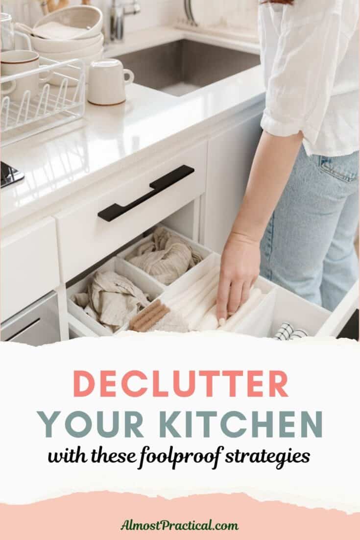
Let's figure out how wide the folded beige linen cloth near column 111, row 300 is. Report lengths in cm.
14 centimeters
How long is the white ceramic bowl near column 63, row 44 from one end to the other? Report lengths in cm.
14 centimeters
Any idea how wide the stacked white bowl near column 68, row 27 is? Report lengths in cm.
17 centimeters
